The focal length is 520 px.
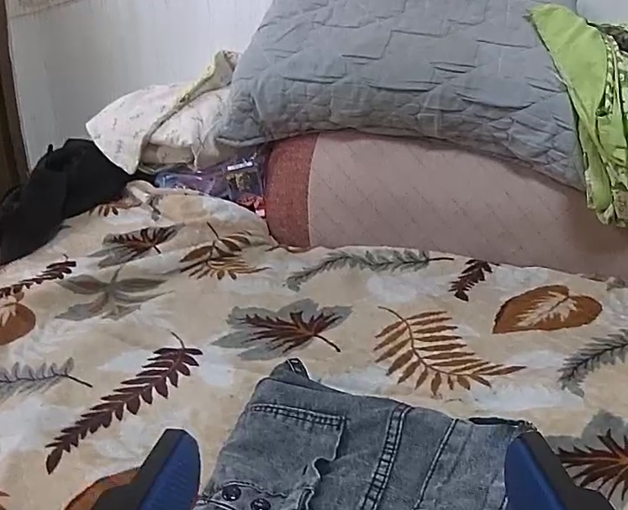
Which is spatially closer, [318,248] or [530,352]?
[530,352]

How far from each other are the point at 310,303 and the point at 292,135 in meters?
0.323

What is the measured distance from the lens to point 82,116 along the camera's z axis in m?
1.310

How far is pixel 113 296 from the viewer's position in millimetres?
683

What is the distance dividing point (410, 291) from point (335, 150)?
272 millimetres

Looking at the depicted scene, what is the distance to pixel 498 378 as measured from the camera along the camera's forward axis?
1.678 feet

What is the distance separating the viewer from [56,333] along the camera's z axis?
608 mm

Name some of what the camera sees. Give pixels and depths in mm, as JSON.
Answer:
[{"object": "black garment", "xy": [44, 192], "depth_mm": 870}, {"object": "pink-and-red cushion", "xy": [466, 208], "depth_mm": 754}, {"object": "grey pillow", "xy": [407, 65], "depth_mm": 733}]

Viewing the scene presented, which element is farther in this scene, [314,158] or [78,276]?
[314,158]

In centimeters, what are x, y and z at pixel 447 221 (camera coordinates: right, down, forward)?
(20.3, -5.3, 76.9)

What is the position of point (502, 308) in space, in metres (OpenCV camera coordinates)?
(0.244, 0.068, 0.638)

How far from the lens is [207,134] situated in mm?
875

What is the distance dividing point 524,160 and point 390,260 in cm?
25.2

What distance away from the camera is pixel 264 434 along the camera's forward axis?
15.87 inches

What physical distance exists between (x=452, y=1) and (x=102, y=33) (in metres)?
0.890

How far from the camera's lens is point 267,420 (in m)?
0.413

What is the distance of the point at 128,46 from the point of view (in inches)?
46.15

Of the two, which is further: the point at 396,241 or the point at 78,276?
the point at 396,241
